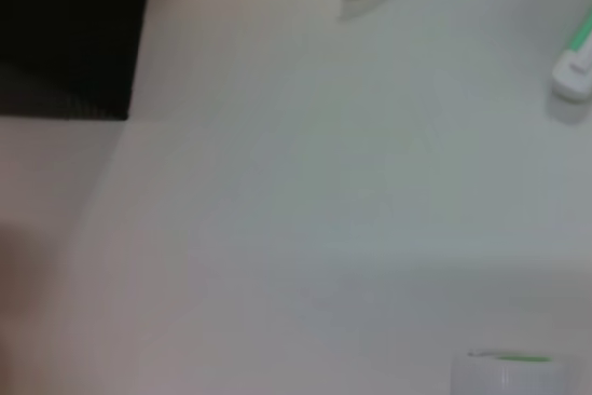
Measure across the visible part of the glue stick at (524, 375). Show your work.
Physical size ≈ 3.6 cm
Edges: (453, 375), (567, 375)
Size in the image = 567 - 453 = 114 px
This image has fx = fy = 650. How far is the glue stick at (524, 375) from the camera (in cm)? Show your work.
Distance from the camera = focal length · physical size / size in the image = 650 · 3.6 / 114 = 20.5 cm
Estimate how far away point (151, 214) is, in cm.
26.0
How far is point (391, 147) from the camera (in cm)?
24.6
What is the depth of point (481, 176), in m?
0.236
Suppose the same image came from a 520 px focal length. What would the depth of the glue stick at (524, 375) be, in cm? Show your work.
Distance from the camera = focal length · physical size / size in the image = 520 · 3.6 / 114 = 16.4 cm
